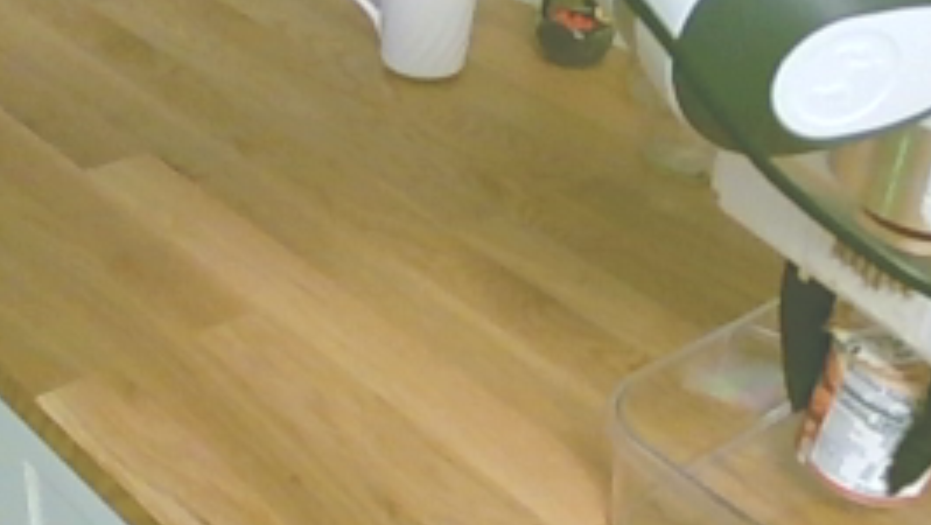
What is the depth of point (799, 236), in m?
0.594
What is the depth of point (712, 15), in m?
0.399
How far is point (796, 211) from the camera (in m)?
0.589
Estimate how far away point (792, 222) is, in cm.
59.4
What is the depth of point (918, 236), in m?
0.522
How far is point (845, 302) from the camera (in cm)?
62.7
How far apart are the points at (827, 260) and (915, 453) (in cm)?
9.8
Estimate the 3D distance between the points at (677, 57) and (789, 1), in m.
0.038
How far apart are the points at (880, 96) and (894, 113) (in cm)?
1.0
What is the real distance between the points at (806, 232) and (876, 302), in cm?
4.3
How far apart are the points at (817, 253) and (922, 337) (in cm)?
5.9
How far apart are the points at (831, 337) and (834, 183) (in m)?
0.099
